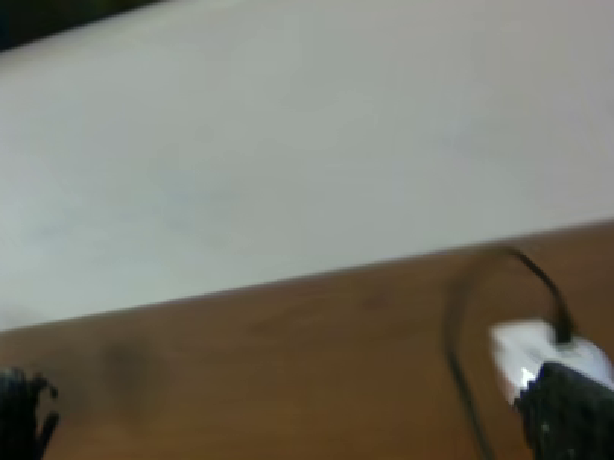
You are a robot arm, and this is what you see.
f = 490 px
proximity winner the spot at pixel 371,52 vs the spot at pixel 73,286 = the spot at pixel 371,52
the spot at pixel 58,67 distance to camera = 0.568 meters
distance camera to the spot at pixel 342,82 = 0.574 meters
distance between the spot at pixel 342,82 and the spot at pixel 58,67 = 0.338 meters
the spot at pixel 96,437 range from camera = 0.469 meters
